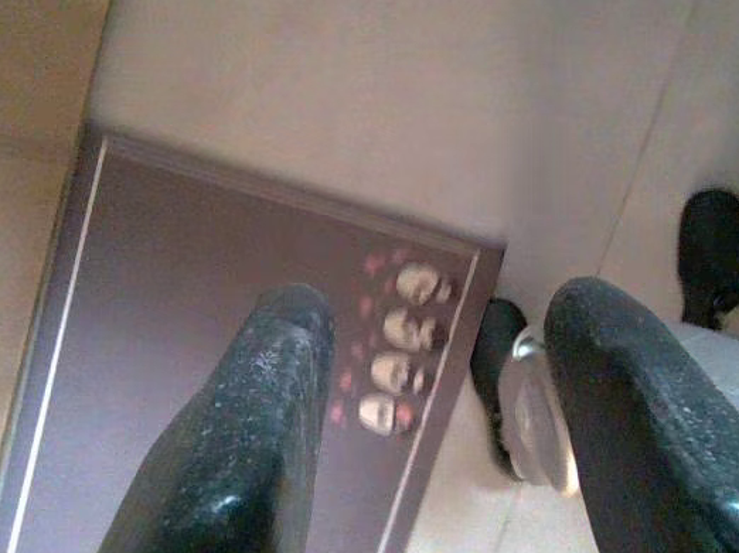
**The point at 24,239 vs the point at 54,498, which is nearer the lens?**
point at 24,239

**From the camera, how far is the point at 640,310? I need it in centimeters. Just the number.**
8.1

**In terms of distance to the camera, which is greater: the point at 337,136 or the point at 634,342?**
point at 337,136

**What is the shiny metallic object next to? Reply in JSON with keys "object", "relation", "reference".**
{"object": "shiny metallic object", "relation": "next to", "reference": "right gripper finger"}

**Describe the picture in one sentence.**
Two dark gripper fingers reach over a dark brown surface with a pale border line and a printed pattern, with a shiny metallic object and someone's black shoes visible to the right.

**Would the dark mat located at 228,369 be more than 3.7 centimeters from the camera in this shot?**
Yes

